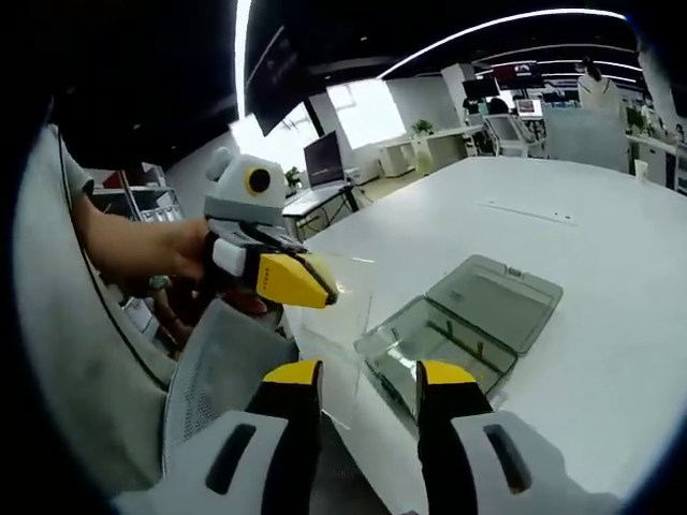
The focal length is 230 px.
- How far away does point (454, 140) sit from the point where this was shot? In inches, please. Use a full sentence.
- Measured from the camera, point (454, 140) is 138.1 in away.
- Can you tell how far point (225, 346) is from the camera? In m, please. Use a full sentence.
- Relative to the camera, point (225, 346) sits at a depth of 0.260 m.
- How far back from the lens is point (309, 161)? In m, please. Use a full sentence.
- Point (309, 161) has a depth from the camera of 1.048 m.
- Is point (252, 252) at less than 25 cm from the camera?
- yes
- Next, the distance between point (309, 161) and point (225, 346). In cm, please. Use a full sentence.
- The 3D distance between point (309, 161) and point (225, 346) comes to 100.7 cm.
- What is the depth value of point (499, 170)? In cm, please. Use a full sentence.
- From the lens, point (499, 170) is about 77.5 cm away.
